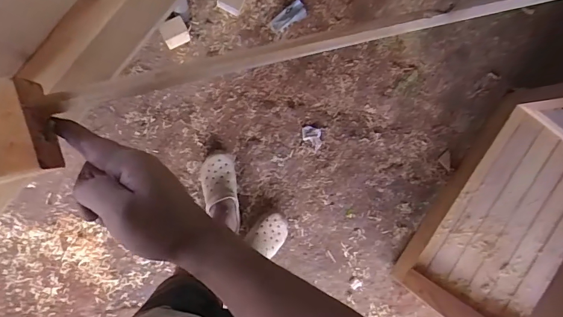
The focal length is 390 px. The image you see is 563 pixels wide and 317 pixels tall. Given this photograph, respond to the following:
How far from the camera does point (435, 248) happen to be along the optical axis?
1.207 m

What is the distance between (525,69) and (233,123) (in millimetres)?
922

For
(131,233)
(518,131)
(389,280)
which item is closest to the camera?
(131,233)

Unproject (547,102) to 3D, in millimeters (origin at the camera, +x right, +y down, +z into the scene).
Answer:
(744, -157, 1117)

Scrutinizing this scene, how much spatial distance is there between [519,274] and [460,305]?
1.451 feet

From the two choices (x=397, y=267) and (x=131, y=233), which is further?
(x=397, y=267)

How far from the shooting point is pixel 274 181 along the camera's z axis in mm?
1262

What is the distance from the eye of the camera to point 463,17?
37.0cm

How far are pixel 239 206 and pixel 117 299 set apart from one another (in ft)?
1.572

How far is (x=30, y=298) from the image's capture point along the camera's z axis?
120.1 centimetres

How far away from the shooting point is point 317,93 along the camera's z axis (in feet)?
4.184

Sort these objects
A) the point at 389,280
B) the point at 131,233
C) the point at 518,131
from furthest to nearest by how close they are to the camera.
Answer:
the point at 389,280, the point at 518,131, the point at 131,233

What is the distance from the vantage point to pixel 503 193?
120.8 centimetres

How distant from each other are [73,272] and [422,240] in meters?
1.096

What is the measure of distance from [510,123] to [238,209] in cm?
85.4

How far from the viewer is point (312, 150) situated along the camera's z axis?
127.6 centimetres

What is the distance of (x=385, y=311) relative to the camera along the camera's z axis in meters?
1.330

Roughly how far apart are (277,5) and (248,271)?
3.584ft

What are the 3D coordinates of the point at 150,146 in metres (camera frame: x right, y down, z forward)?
(-0.406, -0.038, 1.206)

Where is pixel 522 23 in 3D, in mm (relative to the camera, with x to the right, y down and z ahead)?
(717, -402, 1191)

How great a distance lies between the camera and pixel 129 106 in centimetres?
120.4

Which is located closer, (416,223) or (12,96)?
(12,96)

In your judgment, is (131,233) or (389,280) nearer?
(131,233)
